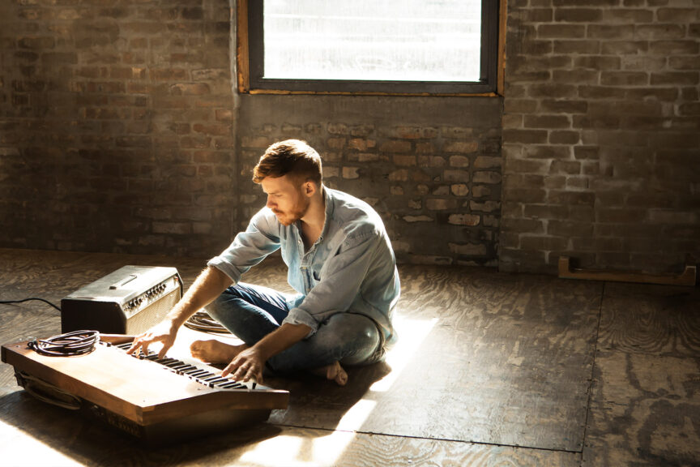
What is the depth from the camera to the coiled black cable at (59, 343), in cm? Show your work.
Opposite edges: (28, 347), (100, 338)
Physical size across the view ~ 25.6 cm
Apparent size = sqrt((100 - 28)**2 + (347 - 338)**2) = 73 px
Focal length ~ 840 px
Depth = focal length * physical size / apparent size = 840 * 25.6 / 73 = 294.6 cm
